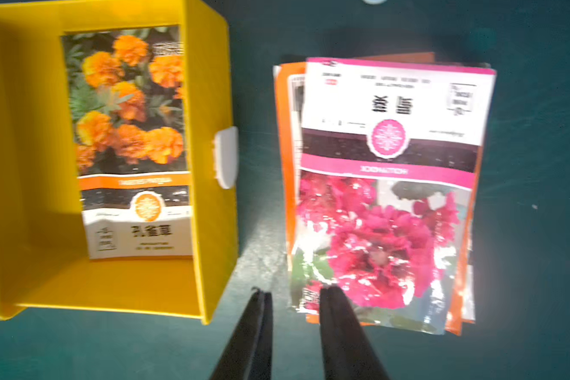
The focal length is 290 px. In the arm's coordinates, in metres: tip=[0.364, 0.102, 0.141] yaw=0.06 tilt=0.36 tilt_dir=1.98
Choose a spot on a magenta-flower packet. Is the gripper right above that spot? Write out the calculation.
Magenta-flower packet: pixel (392, 123)
Where the gripper would land: (317, 214)
Error right in the picture ~ 0.044 m
Error up in the picture ~ 0.056 m
Picture right, in the arm's axes = (cos(yaw), sin(yaw)) = (cos(0.06), sin(0.06)) = (0.998, 0.060)
Picture up, in the arm's axes = (-sin(yaw), cos(yaw)) = (-0.060, 0.998)
Move = error right * picture right + error up * picture up = 0.044 * (0.998, 0.060) + 0.056 * (-0.060, 0.998) = (0.041, 0.059) m
Target = tip + move = (0.364, 0.102) + (0.041, 0.059) = (0.405, 0.161) m
Length of the move = sqrt(0.041**2 + 0.059**2) = 0.072 m
Lined up (within 0.02 m)? 0.072 >= 0.02, so no
